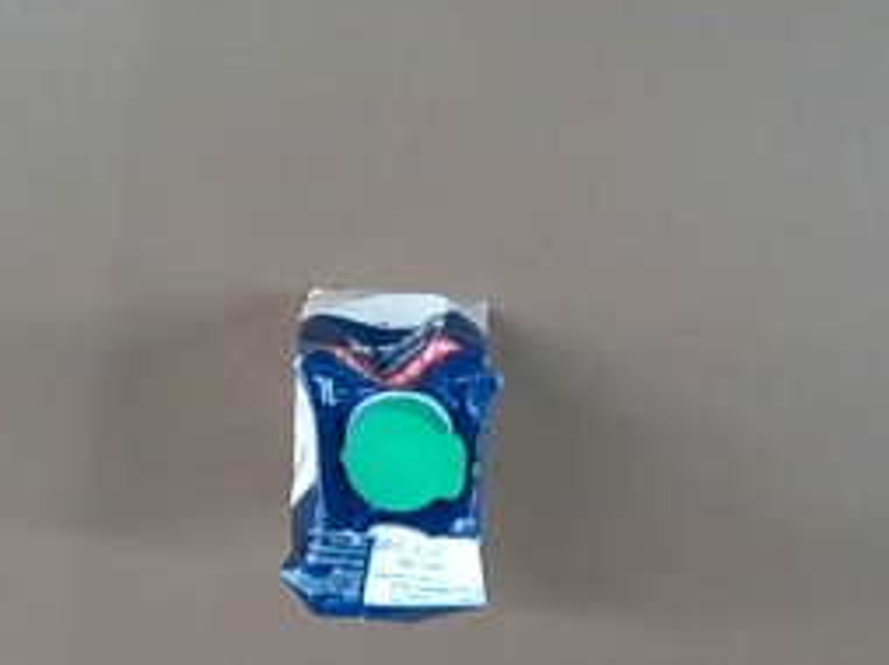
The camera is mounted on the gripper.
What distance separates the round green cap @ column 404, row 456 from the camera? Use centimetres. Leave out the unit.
38.6
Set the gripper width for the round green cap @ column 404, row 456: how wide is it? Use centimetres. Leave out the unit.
3.2
